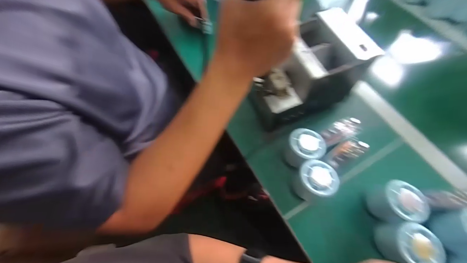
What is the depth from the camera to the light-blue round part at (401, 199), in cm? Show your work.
Edges: (364, 200), (427, 201)
Actual size across the line of sight ≈ 10.2 cm
Size in pixels = √((427 − 364)² + (201 − 200)²) = 63 px
Focal length ≈ 200 px
Depth = focal length × actual size / size in pixels = 200 × 10.2 / 63 = 32.4 cm
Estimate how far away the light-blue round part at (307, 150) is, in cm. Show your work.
Edges: (284, 149), (326, 149)
Actual size across the line of sight ≈ 7.8 cm
Size in pixels = 326 − 284 = 42 px
Depth = focal length × actual size / size in pixels = 200 × 7.8 / 42 = 37.1 cm
